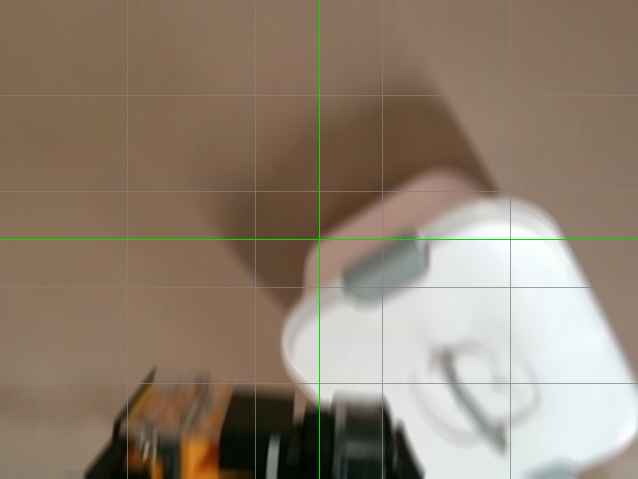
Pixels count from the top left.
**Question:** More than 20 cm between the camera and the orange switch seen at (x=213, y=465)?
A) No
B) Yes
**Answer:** A

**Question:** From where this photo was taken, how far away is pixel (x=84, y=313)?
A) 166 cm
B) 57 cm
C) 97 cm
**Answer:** B

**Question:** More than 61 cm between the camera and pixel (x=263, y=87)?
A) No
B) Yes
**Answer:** A

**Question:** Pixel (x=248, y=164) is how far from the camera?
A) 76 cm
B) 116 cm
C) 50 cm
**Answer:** C

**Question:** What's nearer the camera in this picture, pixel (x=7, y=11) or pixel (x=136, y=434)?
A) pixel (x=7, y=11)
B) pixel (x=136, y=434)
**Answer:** B

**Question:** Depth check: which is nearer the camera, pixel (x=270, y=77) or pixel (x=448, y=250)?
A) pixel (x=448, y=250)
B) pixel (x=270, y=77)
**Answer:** A

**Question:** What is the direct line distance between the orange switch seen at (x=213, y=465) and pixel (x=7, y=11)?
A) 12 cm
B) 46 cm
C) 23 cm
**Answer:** B

